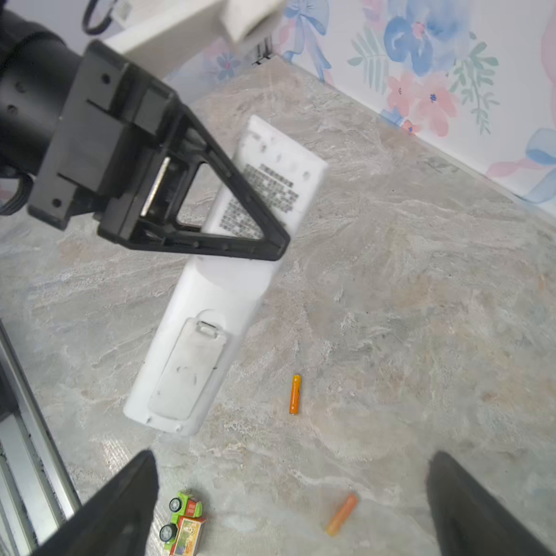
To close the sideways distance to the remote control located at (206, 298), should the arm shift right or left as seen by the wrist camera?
left

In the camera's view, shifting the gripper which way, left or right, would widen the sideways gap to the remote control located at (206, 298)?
right

